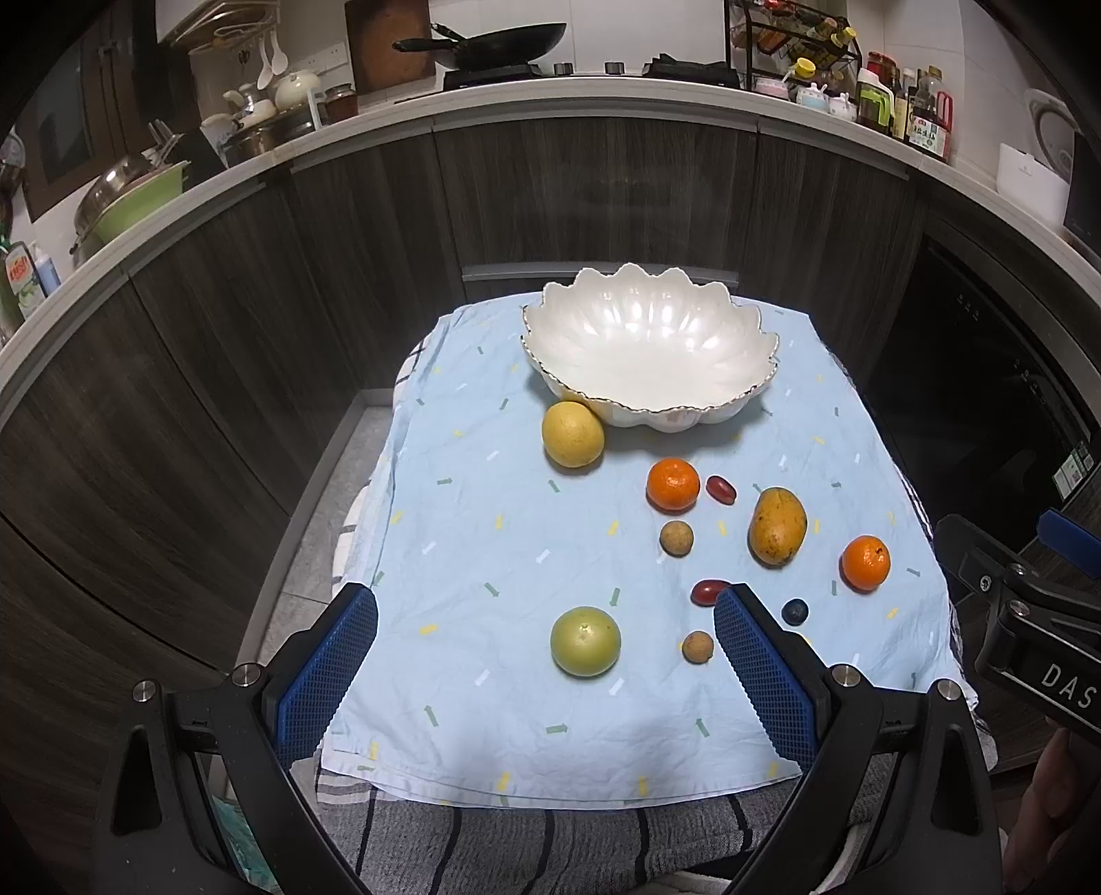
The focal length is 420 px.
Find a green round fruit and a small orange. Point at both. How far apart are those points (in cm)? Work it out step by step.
Green round fruit: at (586, 641), depth ≈ 25.1 cm
Small orange: at (866, 560), depth ≈ 26.9 cm
Difference in the image plane ≈ 23.8 cm
Depth difference = 26.9 - 25.1 = 1.8 cm
Straight-line distance = √(difference in the image plane² + depth difference²) = √(23.8² + 1.8²) = 23.9 cm
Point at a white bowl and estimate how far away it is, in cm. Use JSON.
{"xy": [663, 352], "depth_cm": 49.1}
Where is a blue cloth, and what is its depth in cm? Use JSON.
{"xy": [479, 542], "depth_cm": 34.7}
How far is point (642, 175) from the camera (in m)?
0.618
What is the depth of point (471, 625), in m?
0.300
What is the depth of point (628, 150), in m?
0.583
